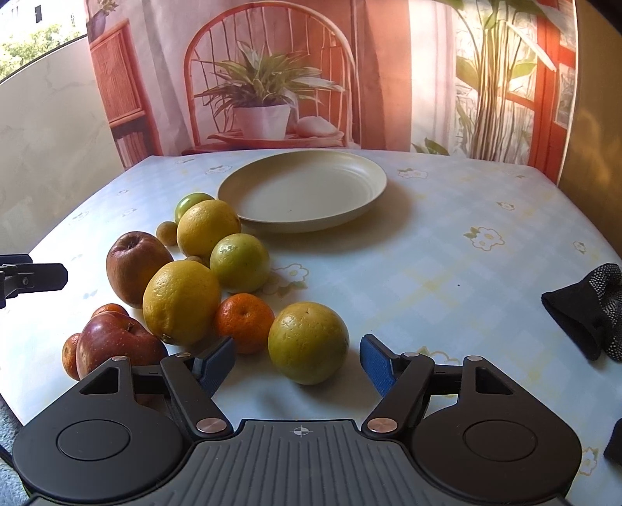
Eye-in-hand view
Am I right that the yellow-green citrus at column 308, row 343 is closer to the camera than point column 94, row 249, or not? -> yes
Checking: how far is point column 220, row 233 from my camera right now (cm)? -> roughly 23.5cm
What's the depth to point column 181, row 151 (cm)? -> roughly 69.5cm
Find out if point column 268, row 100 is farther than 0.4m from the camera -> yes
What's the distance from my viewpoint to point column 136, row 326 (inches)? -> roughly 6.4in
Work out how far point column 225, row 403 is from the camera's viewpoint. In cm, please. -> roughly 16.1cm
